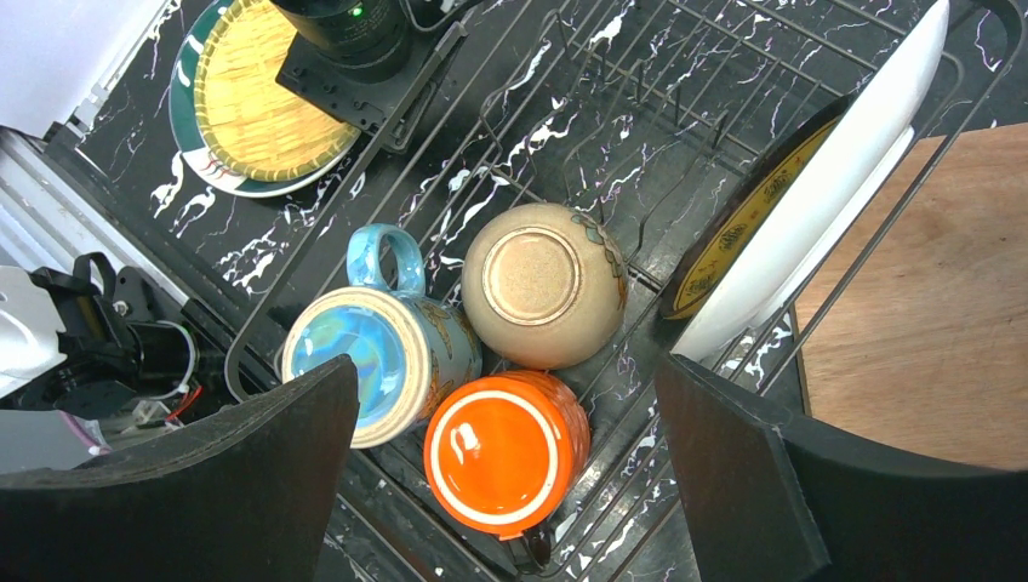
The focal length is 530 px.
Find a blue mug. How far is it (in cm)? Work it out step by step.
Position in the image: (409, 340)
Edges: (331, 292), (440, 401)
Apparent span = √((440 - 331)² + (401 - 292)²) = 154 px
True span ≈ 8.1 cm
Distance from the camera = focal length × true span / apparent span = 530 × 8.1 / 154 = 27.9 cm
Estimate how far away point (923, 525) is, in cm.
5.3
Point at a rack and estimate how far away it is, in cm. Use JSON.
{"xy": [658, 78], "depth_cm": 39.0}
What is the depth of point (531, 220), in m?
0.314
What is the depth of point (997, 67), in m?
0.346
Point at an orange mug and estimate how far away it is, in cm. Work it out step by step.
Position in the image: (508, 429)
Edges: (428, 431), (571, 485)
Apparent span = √((571 - 428)² + (485 - 431)²) = 153 px
True span ≈ 8.1 cm
Distance from the camera = focal length × true span / apparent span = 530 × 8.1 / 153 = 28.1 cm
